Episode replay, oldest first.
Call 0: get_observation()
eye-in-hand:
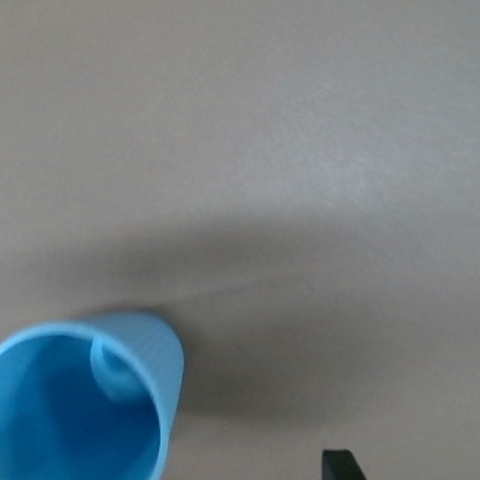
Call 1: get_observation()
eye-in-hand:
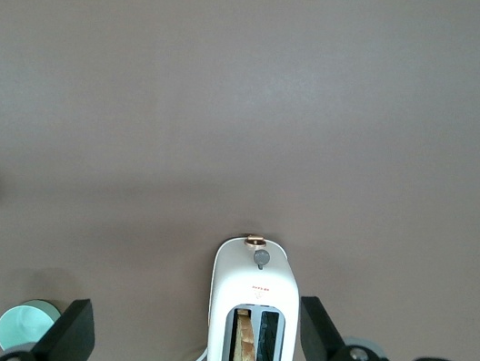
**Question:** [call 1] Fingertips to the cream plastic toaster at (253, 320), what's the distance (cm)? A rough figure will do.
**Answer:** Roughly 40 centimeters.

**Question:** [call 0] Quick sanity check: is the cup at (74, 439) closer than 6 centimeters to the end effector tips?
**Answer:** No.

